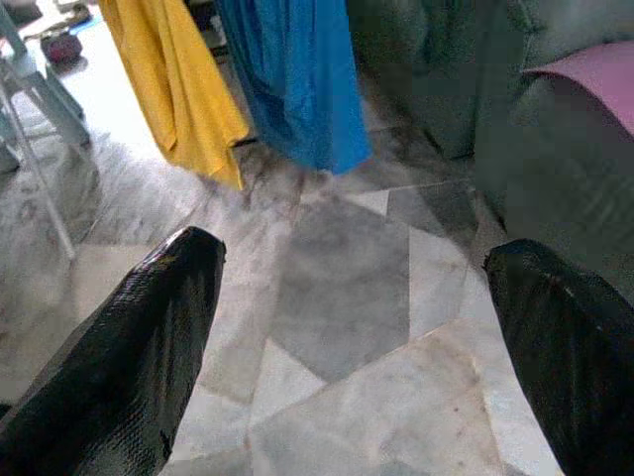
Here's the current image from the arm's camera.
Tell me how far into the scene the surface at x=225, y=410 sits, measured from the camera. (Unit: inches) Number only.
30.0
From where this photo was taken, how far away is the surface at x=137, y=245 (inches)? Number only.
41.7
Compute the depth of the surface at x=548, y=291 in camera coordinates. (Unit: inches) Number only.
3.0
Depth ordering question: the surface at x=588, y=428 in front of the surface at x=381, y=161 relative to the camera?
yep
what is distance of the surface at x=128, y=292 to the camera
(Unit: inches) Number only.
2.6
What distance separates the surface at x=509, y=23 from the camera (inches)? Number only.
27.3
How far off is the surface at x=548, y=291 from the surface at x=128, y=292 (inches)? Number only.
3.0
